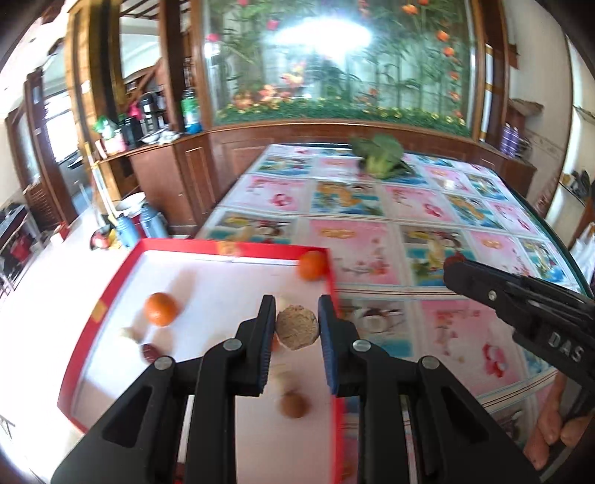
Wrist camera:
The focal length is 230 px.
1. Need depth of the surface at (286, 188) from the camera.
Around 17.7 inches.
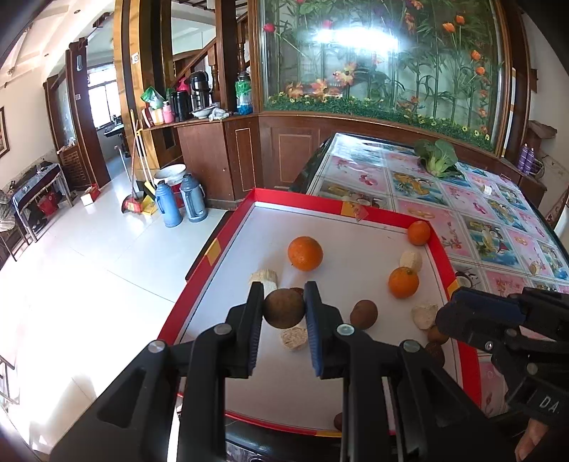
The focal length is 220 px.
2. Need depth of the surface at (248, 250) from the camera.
Around 9.5 inches.
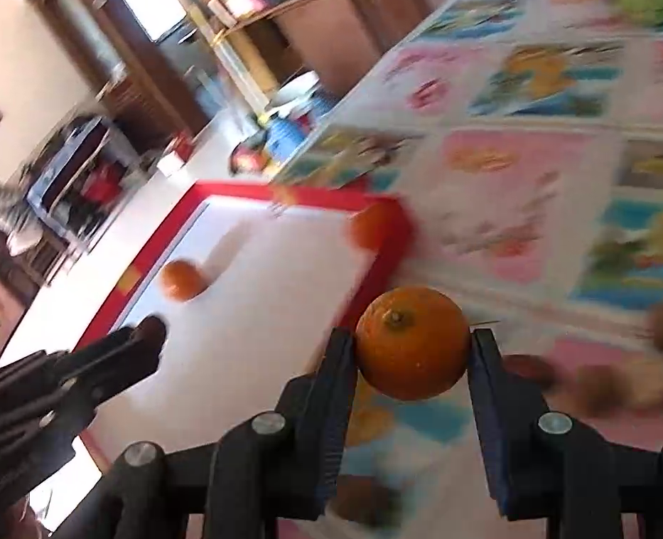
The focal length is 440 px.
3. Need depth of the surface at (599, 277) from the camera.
Around 7.5 inches.
